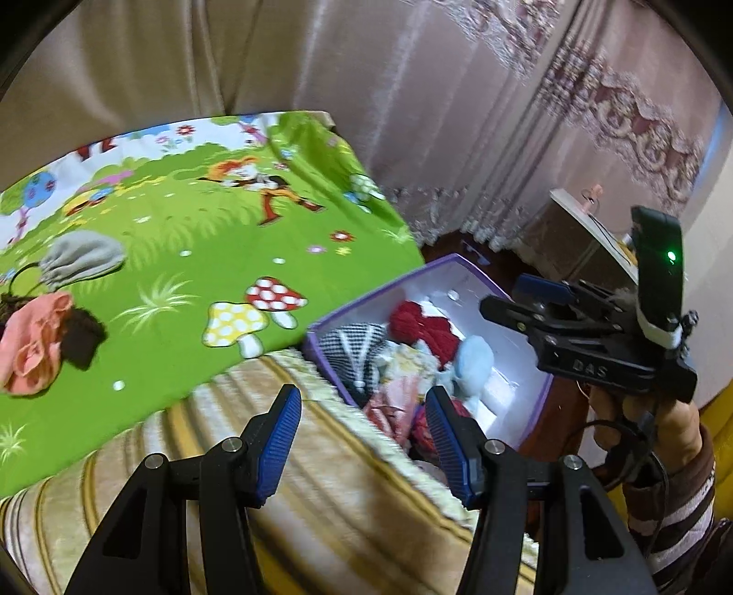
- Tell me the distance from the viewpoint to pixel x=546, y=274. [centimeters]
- about 161.7 centimeters
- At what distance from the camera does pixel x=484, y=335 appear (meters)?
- about 0.457 meters
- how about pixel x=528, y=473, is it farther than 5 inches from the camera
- no
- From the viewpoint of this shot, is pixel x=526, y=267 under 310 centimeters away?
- yes
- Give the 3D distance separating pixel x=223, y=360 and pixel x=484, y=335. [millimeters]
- about 407 millimeters
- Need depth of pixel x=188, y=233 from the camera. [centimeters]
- about 30.9 centimeters
